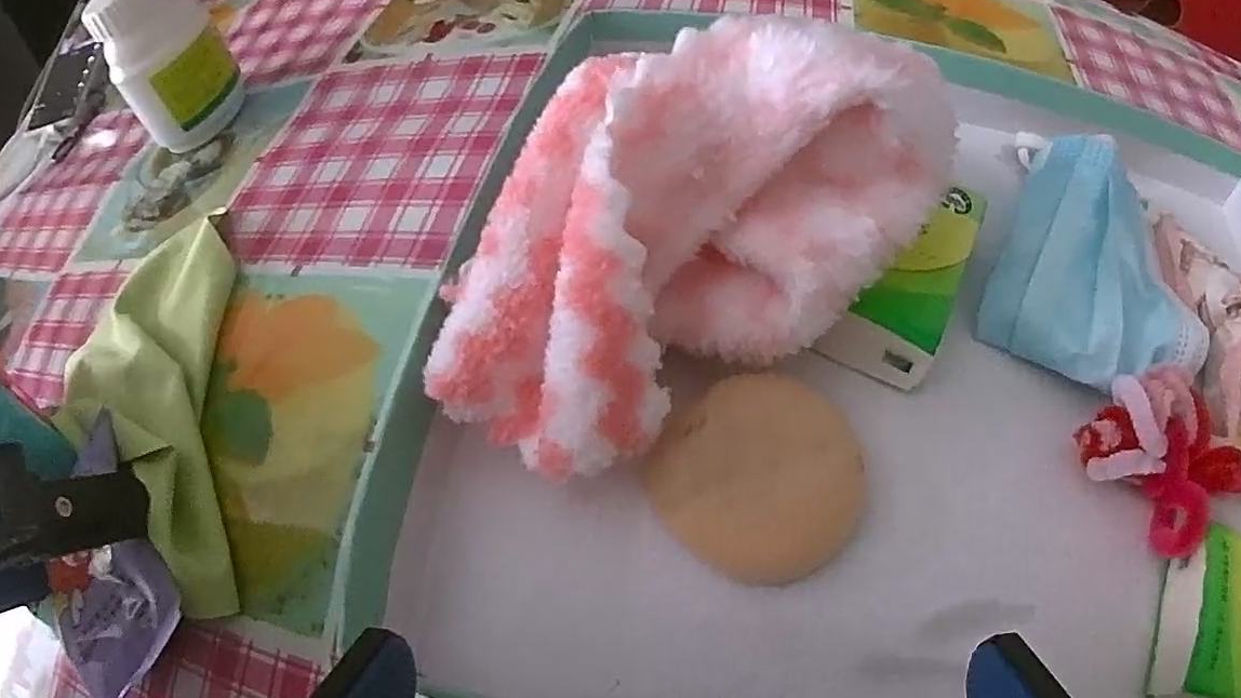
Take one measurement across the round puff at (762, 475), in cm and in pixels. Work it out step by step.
Physical size ~ 4.8 cm
Endpoints: (694, 556), (828, 399)
Apparent size = sqrt((828 - 694)**2 + (556 - 399)**2) = 206 px
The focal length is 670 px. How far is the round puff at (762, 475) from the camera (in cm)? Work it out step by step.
Distance from the camera = focal length * physical size / apparent size = 670 * 4.8 / 206 = 15.6 cm
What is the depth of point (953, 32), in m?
0.26
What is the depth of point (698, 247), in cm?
13.9
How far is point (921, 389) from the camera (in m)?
0.17
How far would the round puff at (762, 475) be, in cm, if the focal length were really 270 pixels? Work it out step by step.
Distance from the camera = focal length * physical size / apparent size = 270 * 4.8 / 206 = 6.3 cm
